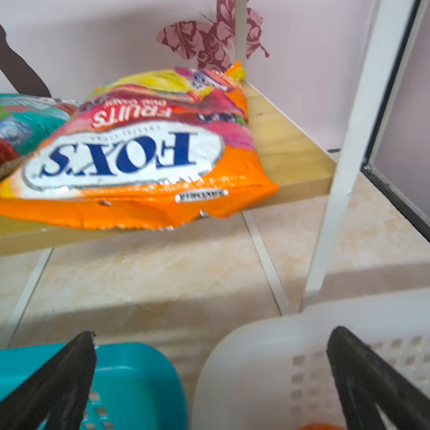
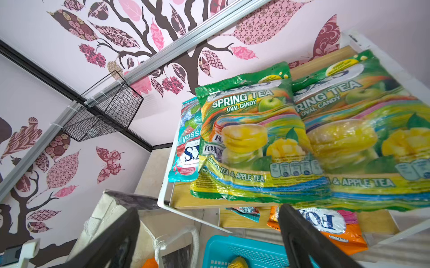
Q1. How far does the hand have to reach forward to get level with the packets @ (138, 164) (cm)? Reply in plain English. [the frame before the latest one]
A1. 4.4 centimetres more.

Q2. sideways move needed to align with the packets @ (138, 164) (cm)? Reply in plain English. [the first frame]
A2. Just about 3.1 centimetres to the left.

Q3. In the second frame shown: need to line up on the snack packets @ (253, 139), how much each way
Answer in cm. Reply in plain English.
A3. Go 4.9 centimetres to the right and 0.6 centimetres up.

